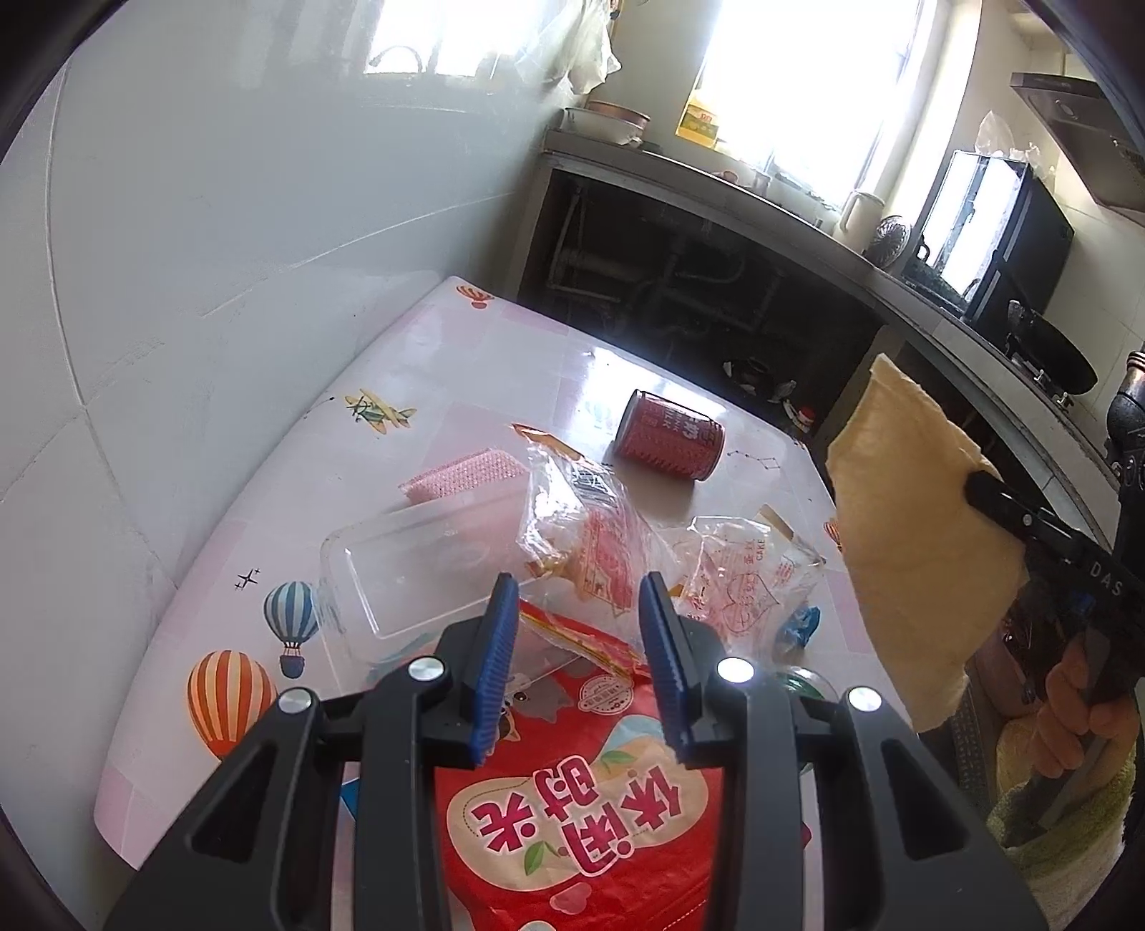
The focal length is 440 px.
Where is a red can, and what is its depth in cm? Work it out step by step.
Pixel: (670, 434)
Edges: (620, 419), (719, 457)
Size in the image = sqrt((719 - 620)^2 + (457 - 419)^2) = 106 px
Physical size ≈ 9.6 cm
Distance = focal length * physical size / size in the image = 440 * 9.6 / 106 = 39.8 cm
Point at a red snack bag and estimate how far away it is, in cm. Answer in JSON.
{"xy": [573, 810], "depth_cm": 13.8}
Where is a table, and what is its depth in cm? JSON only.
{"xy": [287, 502], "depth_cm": 26.7}
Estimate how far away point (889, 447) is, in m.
0.161
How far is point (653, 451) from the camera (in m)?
0.389
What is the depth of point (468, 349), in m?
0.482
